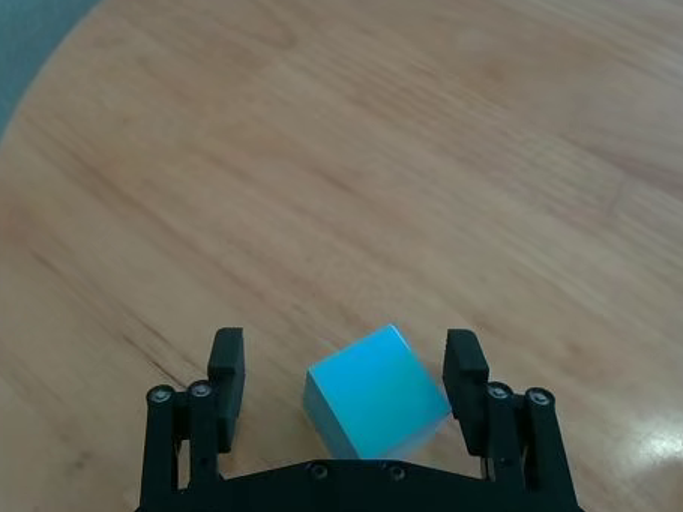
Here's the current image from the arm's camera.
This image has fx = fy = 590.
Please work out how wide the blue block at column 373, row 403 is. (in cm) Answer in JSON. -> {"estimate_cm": 3.6}
